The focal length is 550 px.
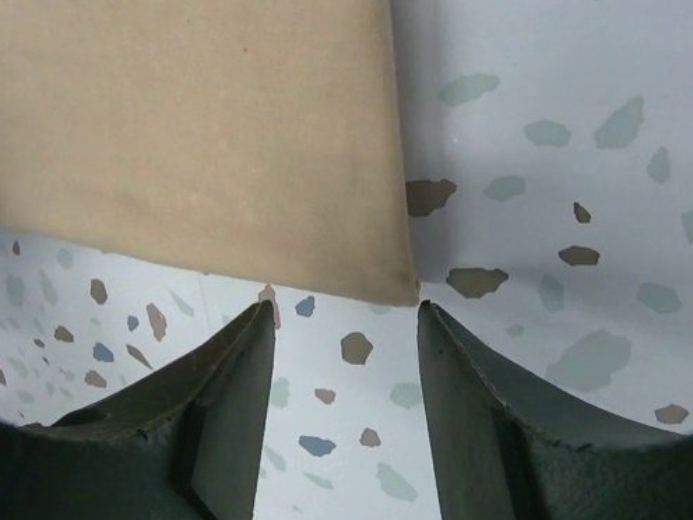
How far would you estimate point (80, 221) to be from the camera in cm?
25.5

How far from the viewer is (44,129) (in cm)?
24.1

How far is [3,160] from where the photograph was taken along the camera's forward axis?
0.865 ft

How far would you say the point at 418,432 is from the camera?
207 mm

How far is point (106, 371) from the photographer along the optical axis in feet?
0.993

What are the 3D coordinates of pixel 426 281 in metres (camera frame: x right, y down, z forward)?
(0.026, 0.007, 0.178)

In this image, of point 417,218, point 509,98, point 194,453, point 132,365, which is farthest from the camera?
point 132,365

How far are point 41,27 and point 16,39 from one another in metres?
0.019

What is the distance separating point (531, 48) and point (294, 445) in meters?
0.189

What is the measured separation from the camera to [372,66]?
0.503ft

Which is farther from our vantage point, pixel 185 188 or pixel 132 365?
pixel 132 365

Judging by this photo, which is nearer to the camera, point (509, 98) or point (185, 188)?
point (509, 98)

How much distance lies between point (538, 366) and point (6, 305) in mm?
310

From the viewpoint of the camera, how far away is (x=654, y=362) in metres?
0.152

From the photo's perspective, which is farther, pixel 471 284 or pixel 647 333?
pixel 471 284

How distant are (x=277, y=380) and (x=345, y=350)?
1.69 inches

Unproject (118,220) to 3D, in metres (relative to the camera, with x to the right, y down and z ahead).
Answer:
(-0.101, -0.018, 0.242)

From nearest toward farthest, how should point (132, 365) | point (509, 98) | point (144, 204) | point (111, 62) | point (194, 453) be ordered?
point (194, 453)
point (509, 98)
point (111, 62)
point (144, 204)
point (132, 365)

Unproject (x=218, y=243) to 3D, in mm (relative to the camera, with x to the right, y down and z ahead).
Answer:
(-50, -6, 216)

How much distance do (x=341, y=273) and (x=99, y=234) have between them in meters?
0.128

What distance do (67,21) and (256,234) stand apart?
11.0 centimetres

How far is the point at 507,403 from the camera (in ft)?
0.264

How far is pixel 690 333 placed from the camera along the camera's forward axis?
0.144m
